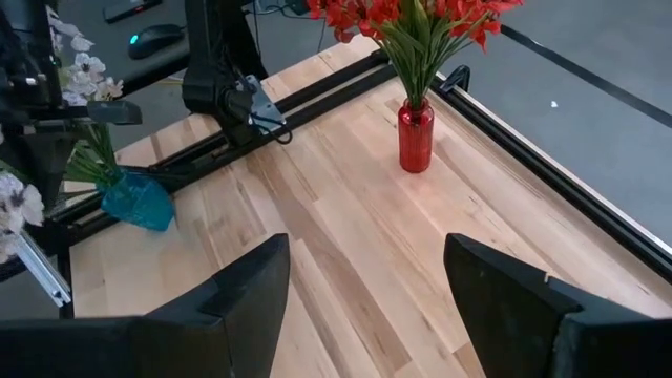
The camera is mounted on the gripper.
The left/right displacement of the red vase relative to the tool tip is 9.4 cm to the right.
Moving straight along its axis, the tool tip reaches the level of the red vase after 39.4 cm.
